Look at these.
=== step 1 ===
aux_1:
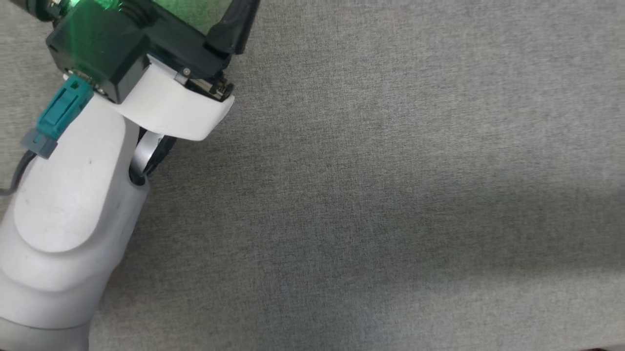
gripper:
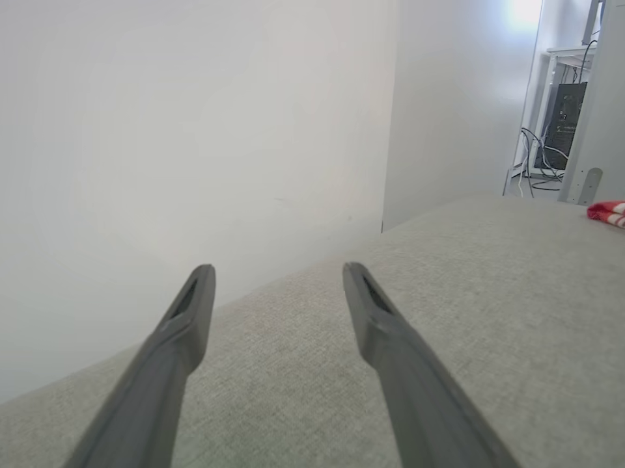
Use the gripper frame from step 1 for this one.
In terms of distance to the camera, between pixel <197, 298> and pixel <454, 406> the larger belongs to pixel <197, 298>.
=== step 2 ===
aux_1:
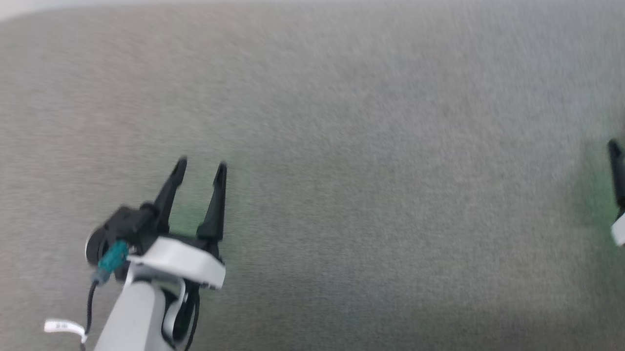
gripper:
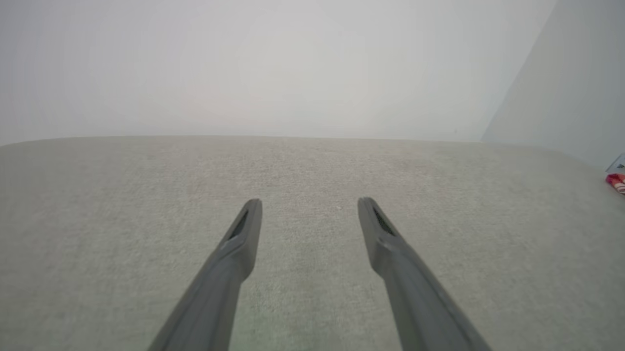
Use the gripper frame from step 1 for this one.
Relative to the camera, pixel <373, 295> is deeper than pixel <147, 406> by 3.0 cm.
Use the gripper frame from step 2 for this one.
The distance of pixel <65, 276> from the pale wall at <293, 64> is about 43.5 cm.
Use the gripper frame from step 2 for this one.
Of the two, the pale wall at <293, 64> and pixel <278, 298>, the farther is the pale wall at <293, 64>.
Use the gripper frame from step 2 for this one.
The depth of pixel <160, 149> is 29.3 cm.
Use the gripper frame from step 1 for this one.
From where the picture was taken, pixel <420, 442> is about 6.2 cm away.
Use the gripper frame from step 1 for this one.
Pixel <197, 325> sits 8.0 cm from the camera.
